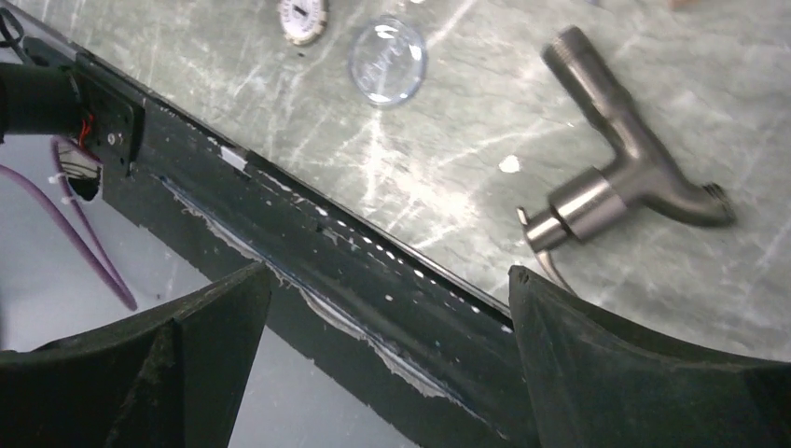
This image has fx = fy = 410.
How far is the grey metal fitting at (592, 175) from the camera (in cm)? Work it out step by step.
True span ~ 6.9 cm
Edges: (525, 236), (647, 127)
Span in the image = sqrt((647 - 525)**2 + (236 - 127)**2) = 164 px
Depth = focal length * true span / span in the image = 410 * 6.9 / 164 = 17.2 cm
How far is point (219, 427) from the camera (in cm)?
10.9
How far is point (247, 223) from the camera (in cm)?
32.3
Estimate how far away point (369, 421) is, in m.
0.293
